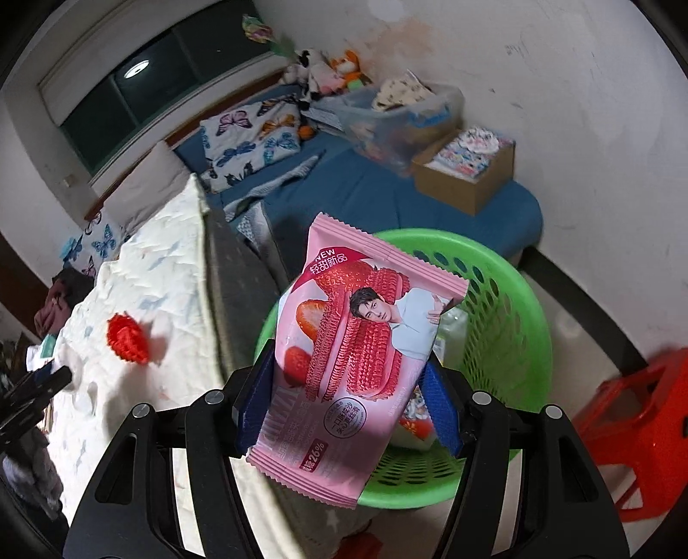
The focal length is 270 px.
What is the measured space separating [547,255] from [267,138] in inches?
54.90

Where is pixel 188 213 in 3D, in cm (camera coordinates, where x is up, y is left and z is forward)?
(12.2, 30.0, 42.8)

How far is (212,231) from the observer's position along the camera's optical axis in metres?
0.392

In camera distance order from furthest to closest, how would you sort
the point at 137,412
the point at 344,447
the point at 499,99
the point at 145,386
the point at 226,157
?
the point at 226,157 > the point at 499,99 > the point at 145,386 > the point at 344,447 > the point at 137,412

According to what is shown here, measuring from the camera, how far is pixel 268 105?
1230mm

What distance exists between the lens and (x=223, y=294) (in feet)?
0.967

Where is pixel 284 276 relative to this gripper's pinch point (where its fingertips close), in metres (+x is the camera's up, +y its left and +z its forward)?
(0.040, 0.173, 0.587)

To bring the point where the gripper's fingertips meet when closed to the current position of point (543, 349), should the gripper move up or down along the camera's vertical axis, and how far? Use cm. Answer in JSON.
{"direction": "down", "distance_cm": 2.1}

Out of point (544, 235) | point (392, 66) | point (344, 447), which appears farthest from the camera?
point (392, 66)

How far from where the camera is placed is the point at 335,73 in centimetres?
104.8

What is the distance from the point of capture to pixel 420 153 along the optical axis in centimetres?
72.0

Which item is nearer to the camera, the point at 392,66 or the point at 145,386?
the point at 145,386

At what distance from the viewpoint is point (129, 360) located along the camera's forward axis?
225 millimetres

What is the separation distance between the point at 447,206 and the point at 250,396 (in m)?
0.708

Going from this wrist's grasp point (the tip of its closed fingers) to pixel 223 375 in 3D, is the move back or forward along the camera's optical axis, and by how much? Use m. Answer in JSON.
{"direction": "forward", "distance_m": 0.077}

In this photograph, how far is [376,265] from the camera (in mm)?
110

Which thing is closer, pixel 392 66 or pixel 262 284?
pixel 262 284

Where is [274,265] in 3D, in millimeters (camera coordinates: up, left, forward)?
(35, 212, 755)

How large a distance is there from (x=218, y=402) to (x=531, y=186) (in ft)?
2.835

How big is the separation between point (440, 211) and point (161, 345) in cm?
67.9

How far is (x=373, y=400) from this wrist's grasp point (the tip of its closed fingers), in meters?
0.037

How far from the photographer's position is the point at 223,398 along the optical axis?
0.069 metres

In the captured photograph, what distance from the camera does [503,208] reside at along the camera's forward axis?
0.609 meters

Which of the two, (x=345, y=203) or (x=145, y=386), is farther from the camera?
(x=345, y=203)

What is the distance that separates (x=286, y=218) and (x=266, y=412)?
0.837m

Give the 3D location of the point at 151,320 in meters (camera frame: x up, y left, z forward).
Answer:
(-0.058, 0.266, 0.287)

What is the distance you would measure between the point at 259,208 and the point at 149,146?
1653 millimetres
